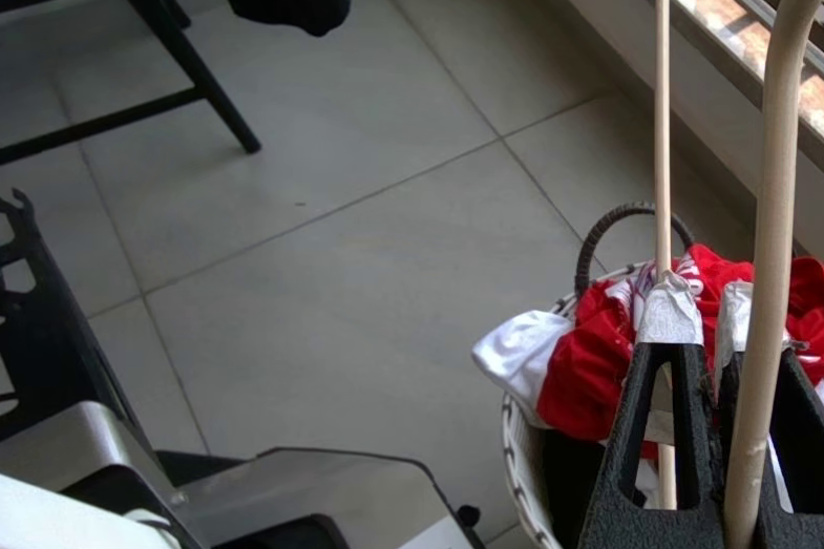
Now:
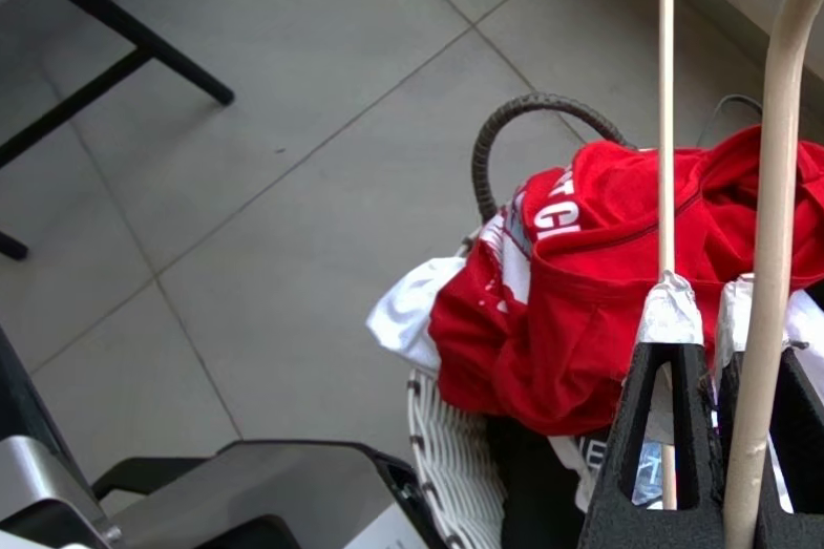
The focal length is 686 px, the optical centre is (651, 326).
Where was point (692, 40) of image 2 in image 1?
[689, 191]
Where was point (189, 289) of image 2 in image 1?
[178, 312]
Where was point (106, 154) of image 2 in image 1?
[107, 171]
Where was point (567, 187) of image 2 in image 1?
[692, 270]
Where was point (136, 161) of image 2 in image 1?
[141, 183]
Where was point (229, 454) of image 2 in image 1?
[274, 457]
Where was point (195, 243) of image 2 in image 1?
[193, 270]
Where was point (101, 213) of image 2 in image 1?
[89, 224]
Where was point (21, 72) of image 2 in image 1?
[25, 78]
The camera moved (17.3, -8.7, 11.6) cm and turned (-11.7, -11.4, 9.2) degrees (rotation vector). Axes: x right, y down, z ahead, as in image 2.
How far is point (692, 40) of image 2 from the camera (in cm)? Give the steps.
Match in image 1: (689, 191)
Lens distortion: small
Without the rotation = (689, 191) rotated by (11.7, 11.4, -9.2) degrees = (800, 14)
Disparity in x = 800 - 692 = 108 px
Pixels from centre = 800 - 651 = 149 px
Depth = (focal length · move right - pixels from centre · move ahead) / disparity = (686 · 17.3 - 149 · 11.6) / 108 = (11867.8 - 1728.4) / 108 = 10139.4 / 108 = 93.9 cm
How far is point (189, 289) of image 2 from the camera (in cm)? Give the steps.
Match in image 1: (178, 312)
Lens distortion: small
Without the rotation = (178, 312) rotated by (11.7, 11.4, -9.2) degrees = (345, 238)
Disparity in x = 345 - 189 = 156 px
Pixels from centre = 345 - 651 = -306 px
Depth = (focal length · move right - pixels from centre · move ahead) / disparity = (686 · 17.3 - (-306) · 11.6) / 156 = (11867.8 - (-3549.6)) / 156 = 15417.4 / 156 = 98.8 cm
